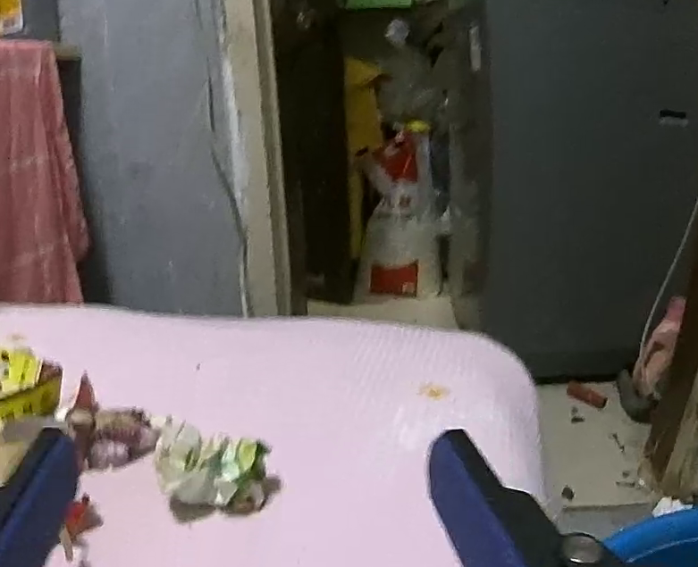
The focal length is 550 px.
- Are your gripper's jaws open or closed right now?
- Open
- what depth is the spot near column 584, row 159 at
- Around 98.0 cm.
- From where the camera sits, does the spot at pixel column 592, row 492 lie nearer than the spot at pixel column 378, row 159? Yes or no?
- Yes.
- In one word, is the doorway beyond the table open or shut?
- Open
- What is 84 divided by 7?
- 12
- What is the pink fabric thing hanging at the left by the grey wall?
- A cloth or towel
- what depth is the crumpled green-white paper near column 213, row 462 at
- Around 19.6 cm.
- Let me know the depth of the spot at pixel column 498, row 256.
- Around 106.5 cm.
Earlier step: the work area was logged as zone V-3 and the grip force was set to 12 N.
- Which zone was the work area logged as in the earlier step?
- Zone V-3
